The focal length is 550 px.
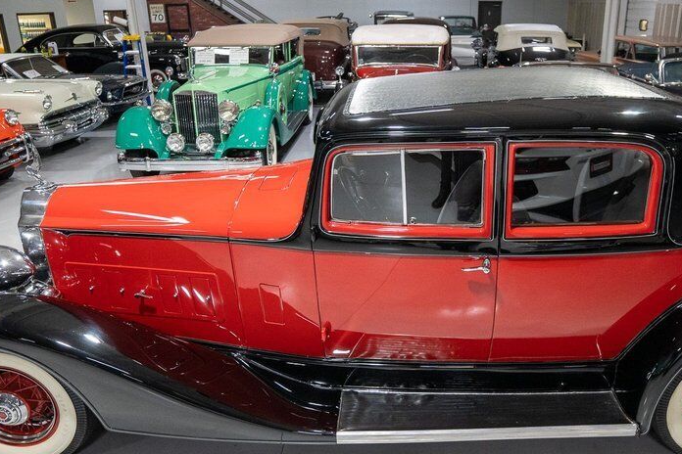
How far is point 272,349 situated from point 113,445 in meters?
0.90

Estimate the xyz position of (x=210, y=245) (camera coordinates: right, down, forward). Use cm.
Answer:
(-57, 8, 258)

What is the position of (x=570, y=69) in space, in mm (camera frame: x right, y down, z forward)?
(1255, -857, 2874)

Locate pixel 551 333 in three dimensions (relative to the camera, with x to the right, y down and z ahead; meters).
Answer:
(0.97, 0.49, 2.46)

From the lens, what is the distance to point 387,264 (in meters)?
2.39

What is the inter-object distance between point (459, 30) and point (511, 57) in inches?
202

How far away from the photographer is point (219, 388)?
248 centimetres

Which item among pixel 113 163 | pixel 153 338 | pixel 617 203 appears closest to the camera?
pixel 617 203

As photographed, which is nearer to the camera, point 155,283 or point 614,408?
point 614,408

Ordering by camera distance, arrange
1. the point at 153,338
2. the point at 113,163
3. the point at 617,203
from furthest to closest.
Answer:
the point at 113,163, the point at 153,338, the point at 617,203

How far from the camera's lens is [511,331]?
2.46 m

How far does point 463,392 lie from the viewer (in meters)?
2.48

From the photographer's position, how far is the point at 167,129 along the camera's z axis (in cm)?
682

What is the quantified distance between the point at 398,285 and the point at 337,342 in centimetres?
46

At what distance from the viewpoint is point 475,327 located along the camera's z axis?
248cm

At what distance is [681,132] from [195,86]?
602 cm

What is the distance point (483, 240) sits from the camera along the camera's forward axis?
2.26 metres

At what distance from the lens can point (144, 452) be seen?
280 centimetres

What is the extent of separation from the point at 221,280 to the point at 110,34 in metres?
11.4

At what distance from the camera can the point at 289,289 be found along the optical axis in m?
2.55

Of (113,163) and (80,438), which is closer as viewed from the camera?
(80,438)

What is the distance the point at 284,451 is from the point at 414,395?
0.73 m
